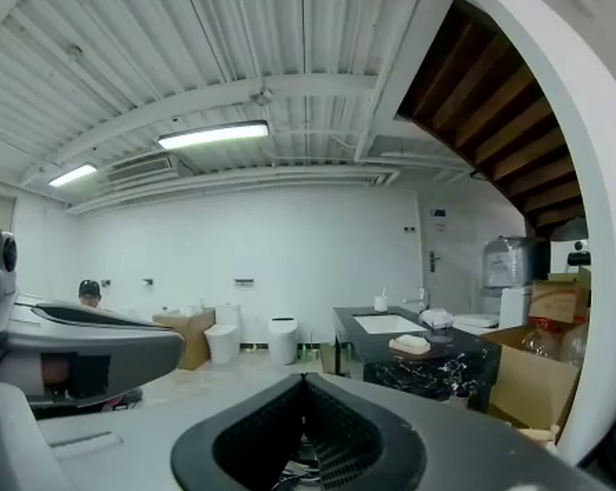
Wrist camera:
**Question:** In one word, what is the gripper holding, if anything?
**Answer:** Nothing

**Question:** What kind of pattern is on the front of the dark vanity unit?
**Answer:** It has a marble-like pattern of white veins on black.

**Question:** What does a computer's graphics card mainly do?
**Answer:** It renders images for display.

**Question:** I'd like to know the distance between the spot seen at <412, 344> and pixel <350, 319>. I need it in metres.
**Answer:** approx. 0.54 m

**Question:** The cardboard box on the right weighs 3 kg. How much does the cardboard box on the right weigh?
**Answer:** The cardboard box on the right weighs 3 kg.

**Question:** Verify: pixel <234, 352> has smaller depth from the camera than pixel <337, 316>. True or false?
**Answer:** false

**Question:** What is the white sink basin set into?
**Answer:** The white sink basin is set into a black countertop.

**Question:** How far is pixel <234, 352> to pixel <341, 152>? I need it in metres.
**Answer:** approx. 3.33 m

**Question:** How far does the camera sit from the spot seen at <412, 344>? I need it in metres.
**Answer:** approx. 0.60 m

